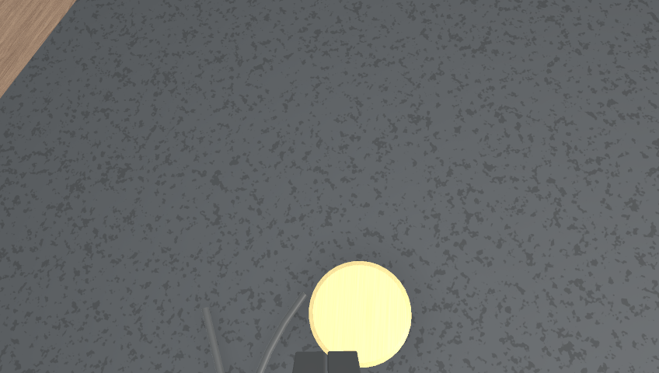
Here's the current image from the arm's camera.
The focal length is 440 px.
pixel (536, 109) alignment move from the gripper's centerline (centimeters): right by 20.9, up by 2.4
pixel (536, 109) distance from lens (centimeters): 42.9
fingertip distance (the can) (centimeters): 22.0
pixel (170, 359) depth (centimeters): 39.5
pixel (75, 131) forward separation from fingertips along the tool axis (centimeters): 35.5
